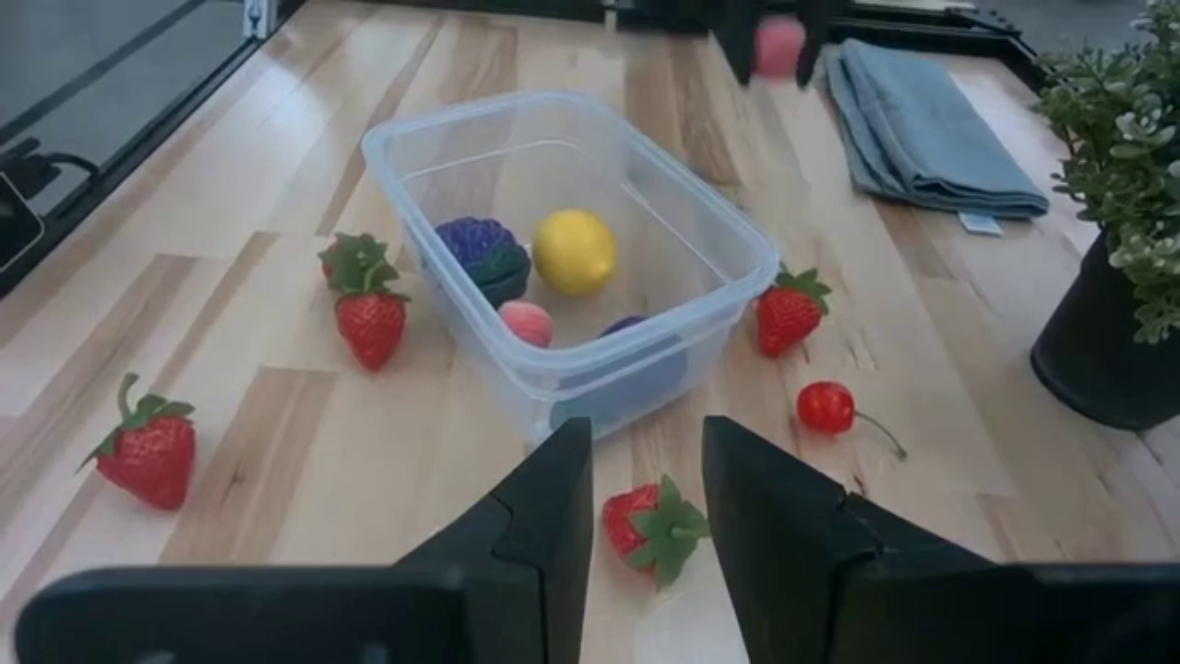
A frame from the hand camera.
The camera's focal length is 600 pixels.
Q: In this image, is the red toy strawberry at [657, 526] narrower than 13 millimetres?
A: Nope.
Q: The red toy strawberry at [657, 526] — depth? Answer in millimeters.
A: Around 212 millimetres.
